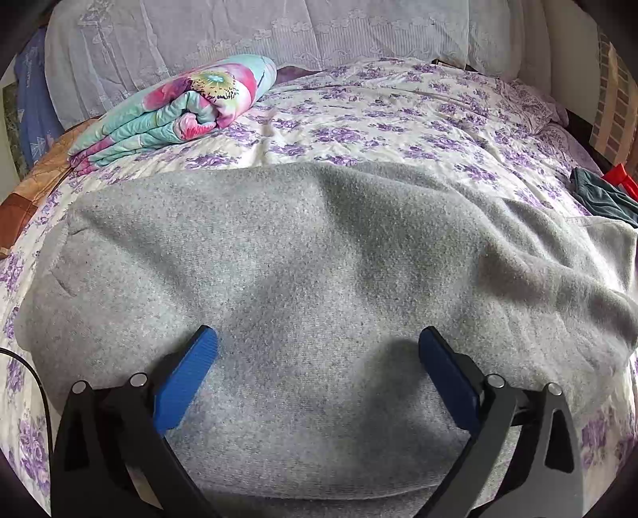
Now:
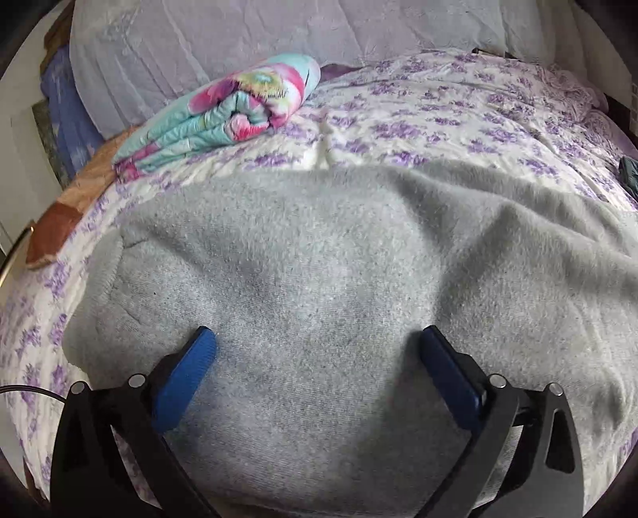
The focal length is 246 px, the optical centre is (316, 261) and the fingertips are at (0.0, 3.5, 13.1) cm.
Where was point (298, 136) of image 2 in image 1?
[241, 138]
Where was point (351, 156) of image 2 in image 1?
[286, 159]
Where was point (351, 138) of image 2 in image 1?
[290, 140]
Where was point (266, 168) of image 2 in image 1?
[204, 167]
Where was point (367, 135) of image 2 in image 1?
[307, 139]
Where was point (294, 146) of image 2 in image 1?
[234, 147]
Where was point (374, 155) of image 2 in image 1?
[308, 158]
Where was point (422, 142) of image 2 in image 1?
[359, 147]
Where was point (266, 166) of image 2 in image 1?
[204, 166]
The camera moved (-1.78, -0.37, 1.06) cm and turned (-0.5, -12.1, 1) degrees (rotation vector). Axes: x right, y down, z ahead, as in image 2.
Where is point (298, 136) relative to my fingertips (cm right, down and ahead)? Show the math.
In image 1: (241, 138)
Lens distortion: too large to triangulate
Estimated depth ≈ 29.6 cm
Right of the camera ≈ -2.4 cm
Down from the camera ≈ -16.6 cm
Offset = (right, down, depth) − fingertips = (-2.4, -16.6, 29.6) − (0.0, 3.5, 13.1) = (-2.4, -20.1, 16.5) cm
Between the fingers? no
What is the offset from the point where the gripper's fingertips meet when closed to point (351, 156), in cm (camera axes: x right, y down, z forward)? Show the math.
In image 1: (286, 159)
Lens distortion: too large to triangulate
Estimated depth ≈ 24.1 cm
Right of the camera ≈ 3.6 cm
Down from the camera ≈ -11.1 cm
Offset = (right, down, depth) − fingertips = (3.6, -11.1, 24.1) − (0.0, 3.5, 13.1) = (3.6, -14.6, 11.0) cm
Between the fingers? no
